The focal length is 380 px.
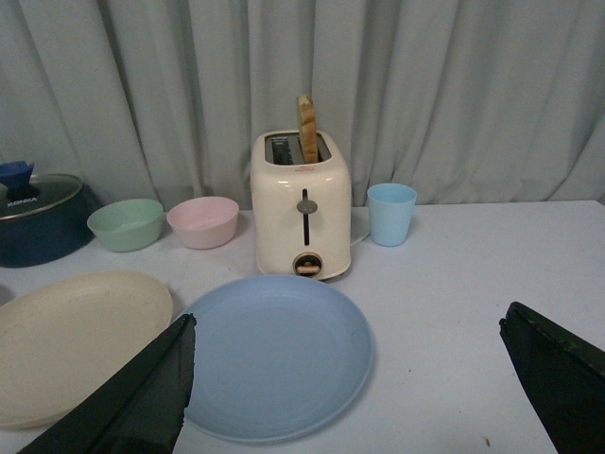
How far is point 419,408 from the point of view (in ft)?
1.186

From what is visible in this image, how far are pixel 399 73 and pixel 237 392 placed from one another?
1.642ft

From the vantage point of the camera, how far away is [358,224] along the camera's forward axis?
67.0cm

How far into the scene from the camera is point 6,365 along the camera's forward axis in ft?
1.347

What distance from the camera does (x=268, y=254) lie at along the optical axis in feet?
1.654

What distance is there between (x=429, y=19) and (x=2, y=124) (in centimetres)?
69.5

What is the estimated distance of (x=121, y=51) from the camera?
56.7cm

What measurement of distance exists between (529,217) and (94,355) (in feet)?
2.367

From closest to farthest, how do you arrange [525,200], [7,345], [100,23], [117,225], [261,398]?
[261,398]
[7,345]
[100,23]
[117,225]
[525,200]

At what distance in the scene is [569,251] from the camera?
590 millimetres

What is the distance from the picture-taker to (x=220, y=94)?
0.595 m

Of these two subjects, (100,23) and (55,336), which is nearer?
(55,336)

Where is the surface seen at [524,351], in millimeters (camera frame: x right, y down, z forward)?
(54, 29, 91)

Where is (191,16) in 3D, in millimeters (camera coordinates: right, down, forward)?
(-158, -305, 529)

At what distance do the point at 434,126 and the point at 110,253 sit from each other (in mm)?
577

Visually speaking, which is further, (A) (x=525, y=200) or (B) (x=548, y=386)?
(A) (x=525, y=200)

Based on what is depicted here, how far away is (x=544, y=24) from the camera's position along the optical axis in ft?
1.799

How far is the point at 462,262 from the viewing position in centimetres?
56.8

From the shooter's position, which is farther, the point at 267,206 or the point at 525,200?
the point at 525,200

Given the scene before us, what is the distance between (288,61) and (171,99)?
19.4cm

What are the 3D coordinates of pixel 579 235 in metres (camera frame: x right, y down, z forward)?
(0.464, 0.006, 0.627)

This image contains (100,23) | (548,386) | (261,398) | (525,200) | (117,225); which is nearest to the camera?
(548,386)

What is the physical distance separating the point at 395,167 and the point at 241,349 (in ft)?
1.404
